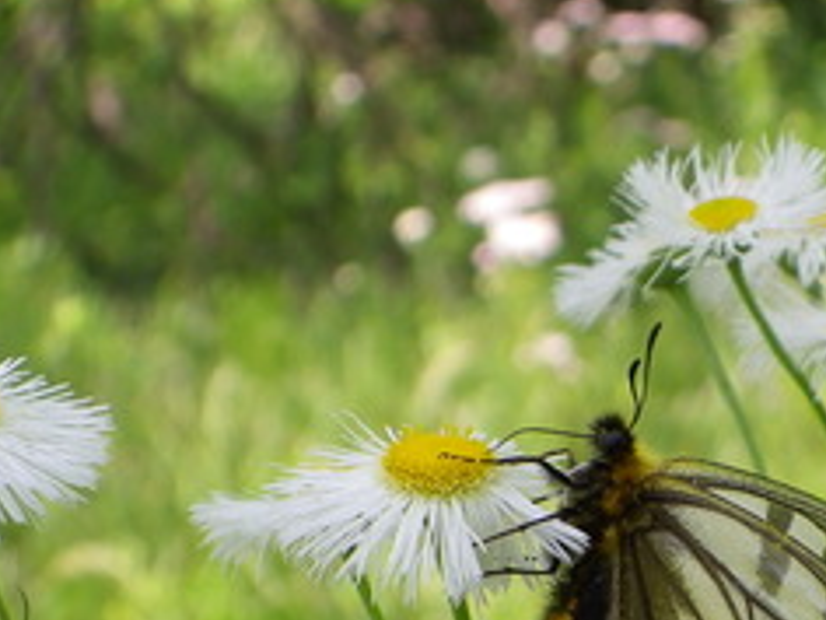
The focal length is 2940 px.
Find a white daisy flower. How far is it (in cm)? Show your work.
Location: (397, 513)
Opposite edges: (194, 516), (572, 527)
Apparent size = sqrt((572 - 194)^2 + (527 - 516)^2) = 378 px
Actual size: about 2.2 cm
Depth = focal length * actual size / apparent size = 2940 * 2.2 / 378 = 17.1 cm
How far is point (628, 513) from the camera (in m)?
0.186
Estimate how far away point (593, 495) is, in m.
0.183
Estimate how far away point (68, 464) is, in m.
0.174
